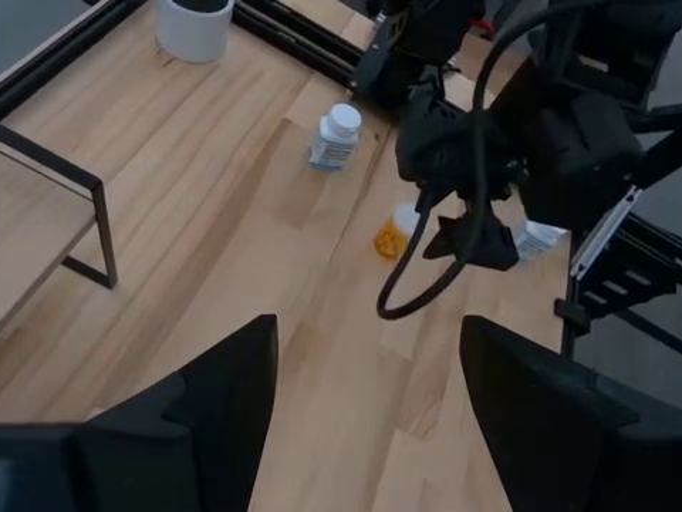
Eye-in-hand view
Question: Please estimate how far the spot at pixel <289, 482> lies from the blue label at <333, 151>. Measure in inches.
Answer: 15 inches.

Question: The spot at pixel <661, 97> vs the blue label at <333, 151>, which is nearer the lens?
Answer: The blue label at <333, 151>.

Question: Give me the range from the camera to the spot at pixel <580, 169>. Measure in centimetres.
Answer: 29 centimetres.

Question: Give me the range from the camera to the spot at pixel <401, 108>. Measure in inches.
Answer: 28 inches.

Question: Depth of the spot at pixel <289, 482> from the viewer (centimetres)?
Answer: 43 centimetres.

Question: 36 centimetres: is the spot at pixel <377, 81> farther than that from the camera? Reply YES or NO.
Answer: YES.

